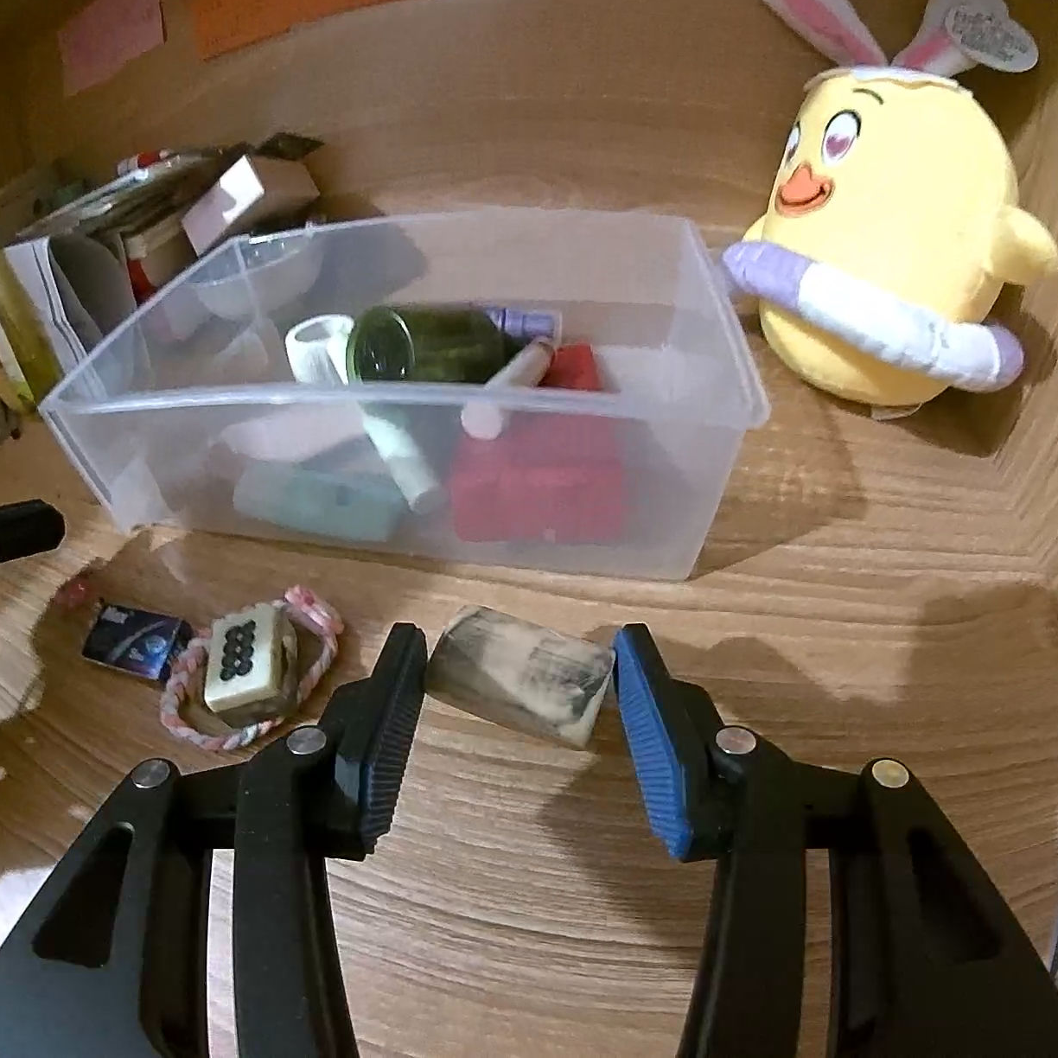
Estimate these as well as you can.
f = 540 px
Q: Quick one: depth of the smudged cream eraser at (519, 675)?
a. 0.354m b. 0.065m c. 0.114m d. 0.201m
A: c. 0.114m
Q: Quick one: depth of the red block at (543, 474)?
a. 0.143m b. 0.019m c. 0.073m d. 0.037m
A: a. 0.143m
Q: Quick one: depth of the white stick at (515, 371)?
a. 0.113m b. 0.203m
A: b. 0.203m
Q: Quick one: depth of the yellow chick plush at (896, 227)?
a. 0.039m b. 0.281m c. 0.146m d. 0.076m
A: c. 0.146m
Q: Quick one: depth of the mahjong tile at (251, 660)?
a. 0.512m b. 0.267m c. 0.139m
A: c. 0.139m
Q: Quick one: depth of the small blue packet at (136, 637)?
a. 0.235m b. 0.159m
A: b. 0.159m
